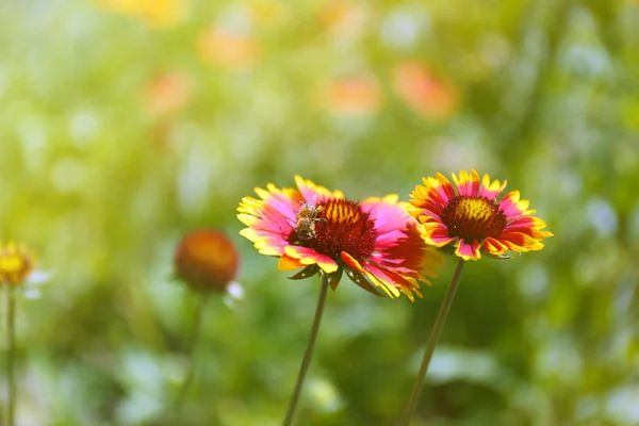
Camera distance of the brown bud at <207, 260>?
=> Its depth is about 45.2 centimeters.
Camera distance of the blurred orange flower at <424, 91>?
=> Its depth is about 85.8 centimeters.
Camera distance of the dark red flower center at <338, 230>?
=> Its depth is about 34.9 centimeters.
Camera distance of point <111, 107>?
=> Its depth is about 79.4 centimeters.
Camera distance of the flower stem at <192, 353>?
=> Its depth is about 44.3 centimeters.
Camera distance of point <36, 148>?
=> Its depth is about 71.5 centimeters.
